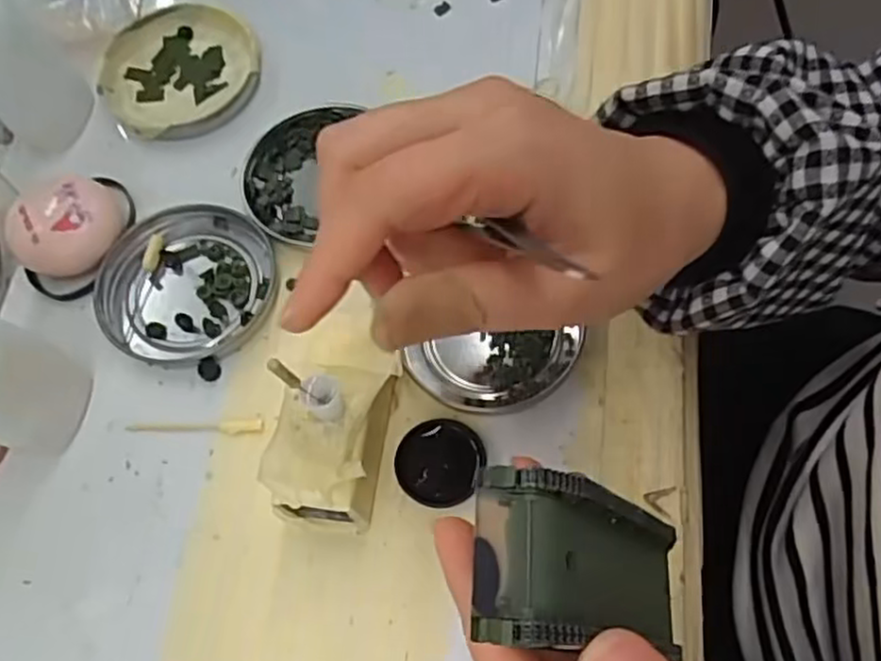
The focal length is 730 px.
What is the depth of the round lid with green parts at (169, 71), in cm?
37.2
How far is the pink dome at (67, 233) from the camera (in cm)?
33.2
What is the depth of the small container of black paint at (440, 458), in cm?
29.5
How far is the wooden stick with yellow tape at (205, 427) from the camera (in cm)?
30.7
